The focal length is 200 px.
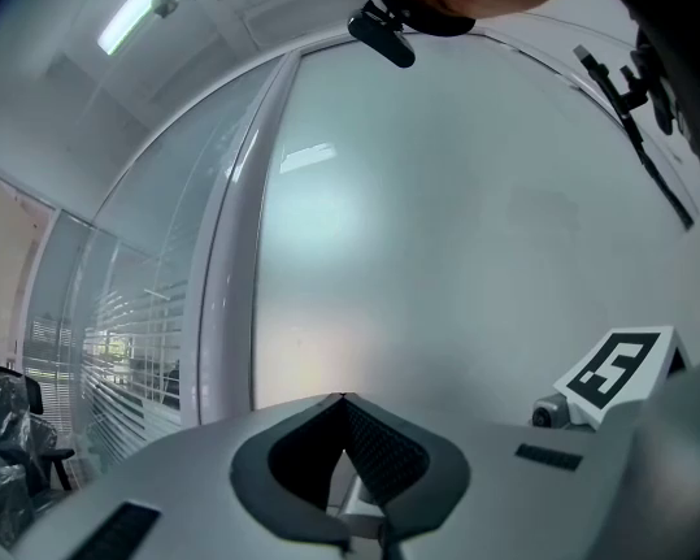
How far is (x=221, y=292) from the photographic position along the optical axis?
0.598 ft

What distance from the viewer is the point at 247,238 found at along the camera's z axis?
219mm

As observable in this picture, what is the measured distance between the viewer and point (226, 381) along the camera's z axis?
0.506 feet

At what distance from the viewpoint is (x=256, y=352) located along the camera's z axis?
202 mm

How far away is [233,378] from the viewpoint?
0.16 meters

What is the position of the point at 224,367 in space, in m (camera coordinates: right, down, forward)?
(-0.121, 0.082, 0.158)

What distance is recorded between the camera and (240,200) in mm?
227

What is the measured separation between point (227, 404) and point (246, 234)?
0.19 metres

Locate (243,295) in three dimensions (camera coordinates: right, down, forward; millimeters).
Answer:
(-115, 16, 197)

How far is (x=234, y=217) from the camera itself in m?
0.21

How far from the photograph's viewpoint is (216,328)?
0.17m

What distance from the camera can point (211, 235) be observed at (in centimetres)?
20.4

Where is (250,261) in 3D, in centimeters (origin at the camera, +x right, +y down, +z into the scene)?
(-11.6, -2.3, 21.4)
